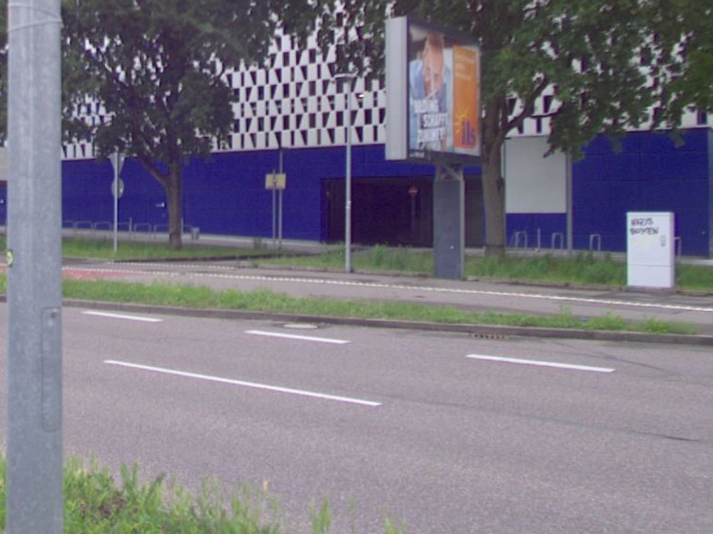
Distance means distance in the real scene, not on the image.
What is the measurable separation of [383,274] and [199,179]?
2706 cm

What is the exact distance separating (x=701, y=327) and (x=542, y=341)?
2.11 m

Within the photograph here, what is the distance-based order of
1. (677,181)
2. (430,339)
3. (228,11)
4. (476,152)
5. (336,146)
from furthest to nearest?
1. (336,146)
2. (677,181)
3. (228,11)
4. (476,152)
5. (430,339)

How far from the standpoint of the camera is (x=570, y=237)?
4016 centimetres

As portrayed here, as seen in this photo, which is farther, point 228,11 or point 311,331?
point 228,11

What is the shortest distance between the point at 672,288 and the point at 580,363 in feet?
31.9

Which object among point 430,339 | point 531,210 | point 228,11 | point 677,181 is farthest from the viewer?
point 677,181

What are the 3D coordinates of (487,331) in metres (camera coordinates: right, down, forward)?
(1.71, 0.85, 13.63)

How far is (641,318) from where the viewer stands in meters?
15.1

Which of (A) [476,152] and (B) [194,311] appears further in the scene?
(A) [476,152]

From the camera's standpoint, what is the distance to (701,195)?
38.1 m

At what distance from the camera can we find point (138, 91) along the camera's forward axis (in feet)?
120

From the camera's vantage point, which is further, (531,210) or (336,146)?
(336,146)

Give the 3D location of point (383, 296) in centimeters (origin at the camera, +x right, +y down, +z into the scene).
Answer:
(43, 51, 1742)

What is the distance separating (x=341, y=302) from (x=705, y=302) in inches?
258

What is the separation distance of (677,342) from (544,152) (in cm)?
2066

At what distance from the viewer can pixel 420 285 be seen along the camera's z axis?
20084mm

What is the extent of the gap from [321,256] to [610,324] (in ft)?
40.3

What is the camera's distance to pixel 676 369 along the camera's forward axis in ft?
34.6

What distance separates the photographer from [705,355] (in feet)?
39.0

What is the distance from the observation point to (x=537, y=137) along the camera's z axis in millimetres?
33841

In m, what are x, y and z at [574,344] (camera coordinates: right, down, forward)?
(2.55, 0.90, 12.38)

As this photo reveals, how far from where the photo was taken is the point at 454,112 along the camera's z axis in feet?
69.3
